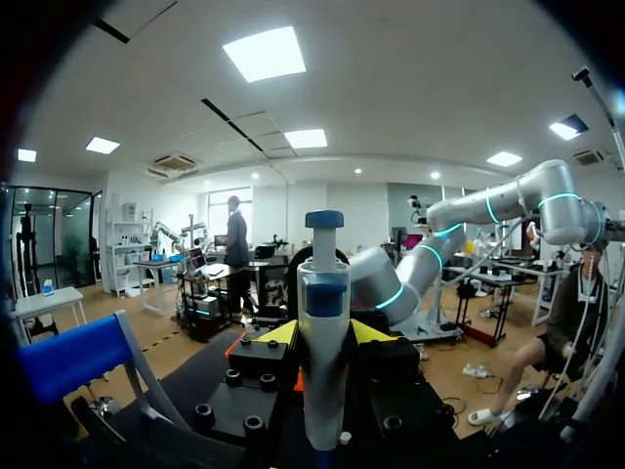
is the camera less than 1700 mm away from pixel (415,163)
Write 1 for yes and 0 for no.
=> 0
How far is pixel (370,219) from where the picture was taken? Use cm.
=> About 512.5 cm from the camera.
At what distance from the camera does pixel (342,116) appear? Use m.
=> The camera is 2.275 m from pixel (342,116).
